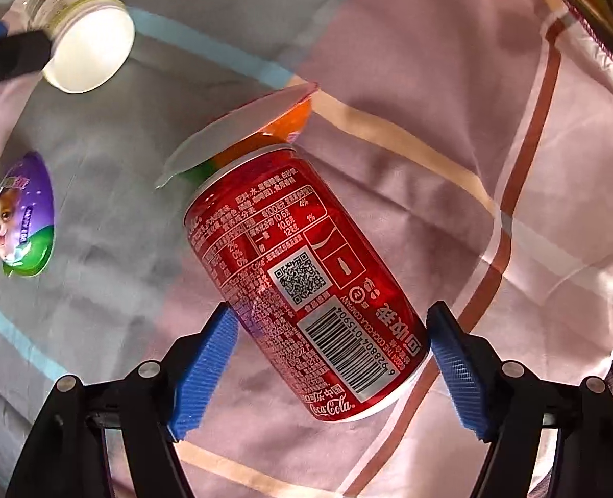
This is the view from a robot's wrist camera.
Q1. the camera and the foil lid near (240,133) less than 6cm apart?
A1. nope

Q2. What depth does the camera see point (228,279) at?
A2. Depth: 9.9cm.

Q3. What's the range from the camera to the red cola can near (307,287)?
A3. 9.1cm from the camera.

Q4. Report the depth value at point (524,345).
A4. Its depth is about 12.9cm.

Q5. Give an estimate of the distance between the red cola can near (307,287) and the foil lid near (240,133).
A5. Straight line: 5.5cm.

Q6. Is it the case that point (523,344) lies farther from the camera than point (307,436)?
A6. nope

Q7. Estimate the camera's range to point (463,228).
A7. 13.8cm.

